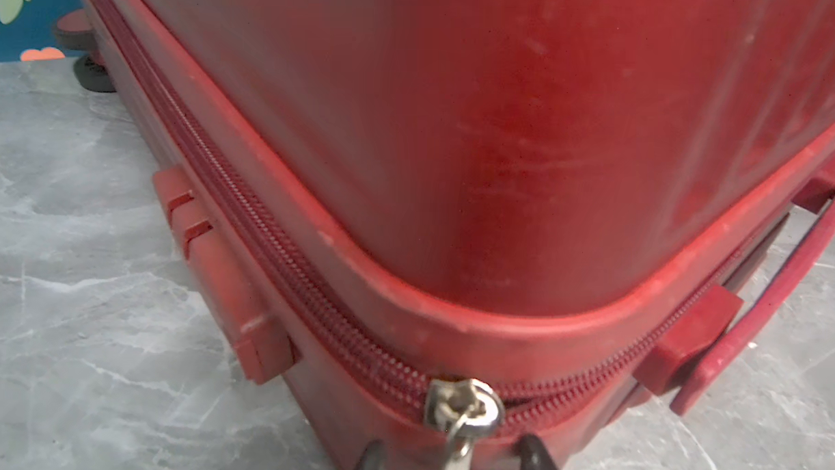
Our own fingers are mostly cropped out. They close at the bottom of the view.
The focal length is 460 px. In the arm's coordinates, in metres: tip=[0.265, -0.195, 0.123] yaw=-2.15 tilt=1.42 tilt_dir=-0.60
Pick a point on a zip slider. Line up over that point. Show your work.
Zip slider: at (462, 410)
Going straight down, the gripper lands at: (456, 465)
Offset right in the picture ~ -0.001 m
Offset up in the picture ~ -0.002 m
Picture right, in the arm's axes = (cos(yaw), sin(yaw)) = (cos(-2.15), sin(-2.15)) = (-0.547, -0.837)
Picture up, in the arm's axes = (-sin(yaw), cos(yaw)) = (0.837, -0.547)
Move = offset right * picture right + offset up * picture up = -0.001 * (-0.547, -0.837) + (-0.002) * (0.837, -0.547) = (-0.001, 0.002) m
Goal = tip + move = (0.265, -0.195) + (-0.001, 0.002) = (0.264, -0.193) m
Length of the move = sqrt((-0.001)**2 + 0.002**2) = 0.002 m
Lined up to begin with (within 0.02 m)? 0.002 < 0.02, so yes
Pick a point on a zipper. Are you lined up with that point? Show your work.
Zipper: at (389, 378)
Going straight down, the gripper lands at: (456, 465)
Offset right in the picture ~ -0.015 m
Offset up in the picture ~ 0.005 m
Picture right, in the arm's axes = (cos(yaw), sin(yaw)) = (cos(-2.15), sin(-2.15)) = (-0.547, -0.837)
Picture up, in the arm's axes = (-sin(yaw), cos(yaw)) = (0.837, -0.547)
Move = offset right * picture right + offset up * picture up = -0.015 * (-0.547, -0.837) + 0.005 * (0.837, -0.547) = (0.012, 0.010) m
Goal = tip + move = (0.265, -0.195) + (0.012, 0.010) = (0.277, -0.185) m
Length of the move = sqrt(0.012**2 + 0.010**2) = 0.016 m
Lined up (within 0.02 m)? 0.016 < 0.02, so yes
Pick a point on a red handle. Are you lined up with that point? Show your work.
Red handle: at (736, 338)
Going straight down, the gripper lands at: (456, 465)
Offset right in the picture ~ 0.081 m
Offset up in the picture ~ 0.036 m
Picture right, in the arm's axes = (cos(yaw), sin(yaw)) = (cos(-2.15), sin(-2.15)) = (-0.547, -0.837)
Picture up, in the arm's axes = (-sin(yaw), cos(yaw)) = (0.837, -0.547)
Move = offset right * picture right + offset up * picture up = 0.081 * (-0.547, -0.837) + 0.036 * (0.837, -0.547) = (-0.014, -0.087) m
Goal = tip + move = (0.265, -0.195) + (-0.014, -0.087) = (0.251, -0.282) m
Length of the move = sqrt((-0.014)**2 + (-0.087)**2) = 0.088 m
Lined up (within 0.02 m)? 0.088 >= 0.02, so no
